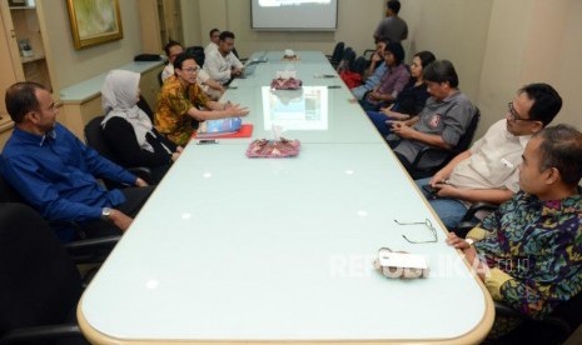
Query: Calculate the distance from the eyeglasses on table at column 421, row 223 to the woman wearing hijab at column 133, row 126. Tell me briefly.
Result: Around 5.9 ft.
Query: Could you estimate how far the woman wearing hijab at column 133, row 126 is from the camera? Answer in a sentence.
Result: The depth is 10.5 ft.
Query: Answer this for the image: the man in gray shirt at column 434, row 119 closer to the camera than the eyeglasses on table at column 421, row 223?
Result: no
Query: Let me know the depth of the surface at column 132, row 160. Tell me briefly.
Result: Around 10.4 ft.
Query: The cabinet at column 91, row 95 is how far from the camera? Answer in a sentence.
Result: The camera is 14.6 ft from the cabinet at column 91, row 95.
Query: Depth estimate for the surface at column 159, row 224, please. Tell me briefly.
Result: About 7.1 ft from the camera.
